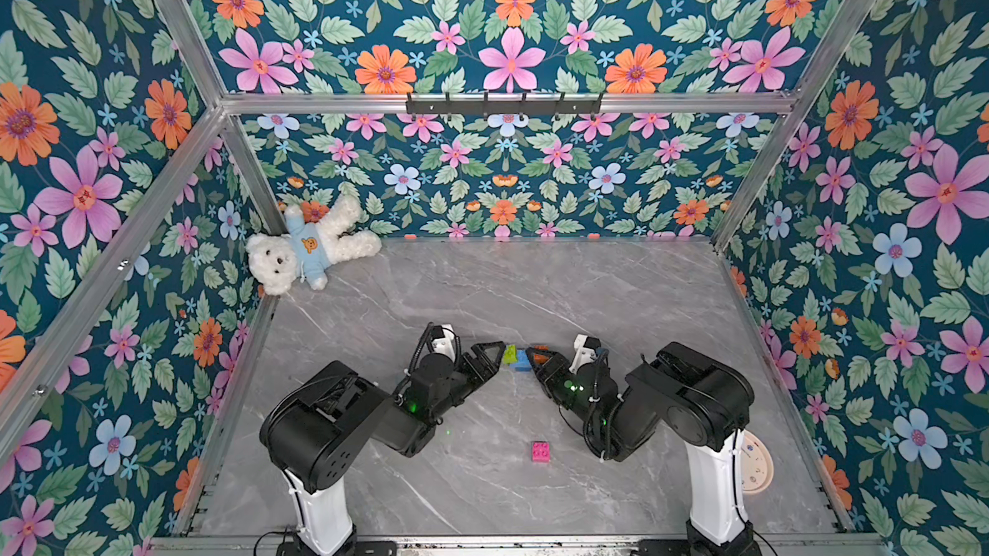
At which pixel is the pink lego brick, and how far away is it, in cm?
(542, 451), 85.7 cm
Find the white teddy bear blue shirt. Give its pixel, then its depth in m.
(303, 251), 1.099 m
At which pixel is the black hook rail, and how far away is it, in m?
(525, 107), 0.929 m
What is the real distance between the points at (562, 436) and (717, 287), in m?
0.57
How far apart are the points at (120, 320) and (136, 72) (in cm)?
40.7
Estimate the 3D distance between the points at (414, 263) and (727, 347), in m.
0.76
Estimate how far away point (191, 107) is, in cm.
89.0
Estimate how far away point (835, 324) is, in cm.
88.5
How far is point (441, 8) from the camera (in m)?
0.82
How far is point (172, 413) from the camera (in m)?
0.84
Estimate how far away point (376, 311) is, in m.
1.08
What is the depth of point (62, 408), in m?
0.62
